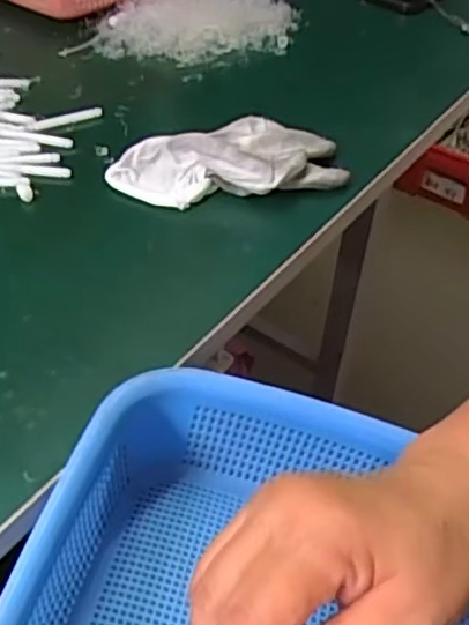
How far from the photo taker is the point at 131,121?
543 mm

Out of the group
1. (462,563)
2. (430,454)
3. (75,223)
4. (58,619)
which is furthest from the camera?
(75,223)

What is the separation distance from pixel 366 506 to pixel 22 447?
0.586ft

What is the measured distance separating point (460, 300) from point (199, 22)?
3.039 feet

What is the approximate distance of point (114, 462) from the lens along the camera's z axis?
359mm

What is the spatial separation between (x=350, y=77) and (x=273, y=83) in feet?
0.215

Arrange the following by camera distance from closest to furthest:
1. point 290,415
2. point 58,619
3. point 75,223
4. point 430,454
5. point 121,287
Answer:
point 430,454, point 58,619, point 290,415, point 121,287, point 75,223

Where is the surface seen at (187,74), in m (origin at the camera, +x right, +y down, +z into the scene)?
(-0.039, -0.196, 0.589)

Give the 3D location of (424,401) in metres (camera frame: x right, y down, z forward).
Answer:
(0.375, 0.177, 1.406)

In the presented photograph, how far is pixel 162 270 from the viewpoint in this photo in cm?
43.3

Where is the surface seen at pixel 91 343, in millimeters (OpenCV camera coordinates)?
(-80, 18, 392)

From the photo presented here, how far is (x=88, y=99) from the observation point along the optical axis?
21.60 inches

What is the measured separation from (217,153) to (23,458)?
0.235 meters

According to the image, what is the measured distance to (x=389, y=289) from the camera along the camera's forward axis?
1349 mm

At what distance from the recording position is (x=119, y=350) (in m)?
0.388

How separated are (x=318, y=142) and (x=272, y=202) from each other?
5.6cm

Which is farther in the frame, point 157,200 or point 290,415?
point 157,200

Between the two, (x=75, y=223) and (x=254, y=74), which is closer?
(x=75, y=223)

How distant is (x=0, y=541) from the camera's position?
0.308 metres

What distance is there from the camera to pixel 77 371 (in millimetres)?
375

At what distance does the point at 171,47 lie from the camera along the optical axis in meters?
0.601

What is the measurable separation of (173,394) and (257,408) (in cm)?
4.5

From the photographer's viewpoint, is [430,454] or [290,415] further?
[290,415]
